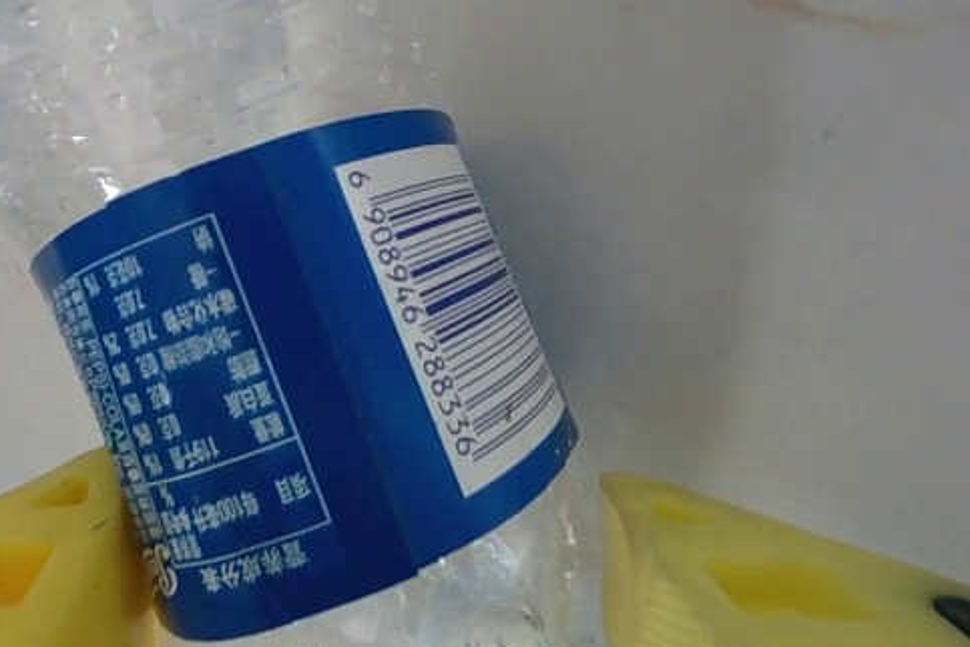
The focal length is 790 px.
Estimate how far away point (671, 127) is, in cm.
10.5
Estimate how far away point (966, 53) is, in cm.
9.1
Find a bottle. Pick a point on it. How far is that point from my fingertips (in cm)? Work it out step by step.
Where the fingertips would meet: pixel (385, 507), depth ≈ 9.4 cm
Bottle: pixel (161, 13), depth ≈ 7.6 cm
Ahead = object depth - fingertip depth = 7.6 - 9.4 = -1.8 cm
Right of the fingertips ≈ -2.2 cm
Down from the fingertips ≈ -5.4 cm
Distance = √(ahead² + right² + down²) = √((-1.8)² + (-2.2)² + (-5.4)²) = 6.1 cm
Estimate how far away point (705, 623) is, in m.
0.06
